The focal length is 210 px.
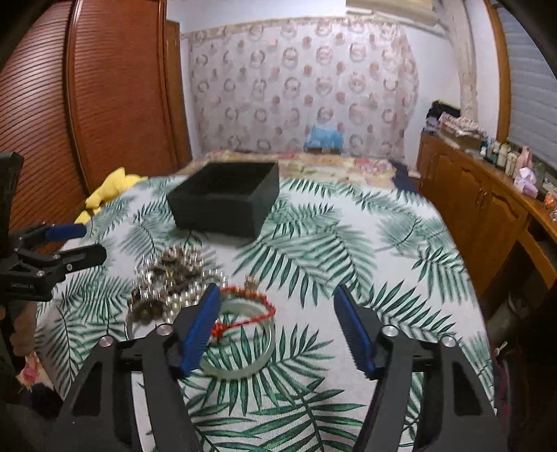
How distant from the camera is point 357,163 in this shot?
1.293 m

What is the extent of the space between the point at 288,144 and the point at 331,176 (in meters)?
1.090

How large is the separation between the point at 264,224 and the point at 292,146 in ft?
6.484

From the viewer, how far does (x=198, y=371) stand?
13.9cm

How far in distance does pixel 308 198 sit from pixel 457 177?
1.462 metres

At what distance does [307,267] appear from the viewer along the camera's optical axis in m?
0.225

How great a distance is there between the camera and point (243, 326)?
0.173 m

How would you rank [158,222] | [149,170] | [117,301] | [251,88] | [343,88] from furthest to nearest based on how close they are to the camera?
1. [251,88]
2. [343,88]
3. [149,170]
4. [158,222]
5. [117,301]

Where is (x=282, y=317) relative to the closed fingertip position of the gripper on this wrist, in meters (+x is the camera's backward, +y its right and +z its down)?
(-0.049, 0.003, 0.037)

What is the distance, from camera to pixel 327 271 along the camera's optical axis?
0.716 feet

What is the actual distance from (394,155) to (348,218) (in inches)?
78.67

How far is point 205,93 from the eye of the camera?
6.053 feet

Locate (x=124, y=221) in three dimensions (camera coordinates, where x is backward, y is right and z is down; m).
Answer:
(-0.328, -0.285, -0.024)

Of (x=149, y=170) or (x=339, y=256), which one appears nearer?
(x=339, y=256)

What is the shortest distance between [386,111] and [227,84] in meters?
1.593

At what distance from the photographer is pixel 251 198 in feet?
0.773

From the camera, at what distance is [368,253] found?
234 millimetres

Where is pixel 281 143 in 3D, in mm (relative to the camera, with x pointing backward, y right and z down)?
(-2050, 42, -934)

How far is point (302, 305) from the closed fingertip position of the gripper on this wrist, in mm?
69

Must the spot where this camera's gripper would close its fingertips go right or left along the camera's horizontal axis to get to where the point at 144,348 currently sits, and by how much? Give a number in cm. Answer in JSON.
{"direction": "left", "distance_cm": 4.9}

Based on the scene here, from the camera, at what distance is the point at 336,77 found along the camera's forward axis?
1550mm

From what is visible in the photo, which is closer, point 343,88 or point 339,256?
point 339,256

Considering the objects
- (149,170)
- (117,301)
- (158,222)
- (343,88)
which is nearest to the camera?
(117,301)

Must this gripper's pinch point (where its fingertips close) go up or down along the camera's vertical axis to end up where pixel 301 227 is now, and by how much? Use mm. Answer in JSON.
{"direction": "up", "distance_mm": 46}

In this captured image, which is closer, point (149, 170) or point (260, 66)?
point (149, 170)

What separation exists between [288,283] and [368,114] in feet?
6.776

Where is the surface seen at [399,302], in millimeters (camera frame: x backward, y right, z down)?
(-177, 119, 66)
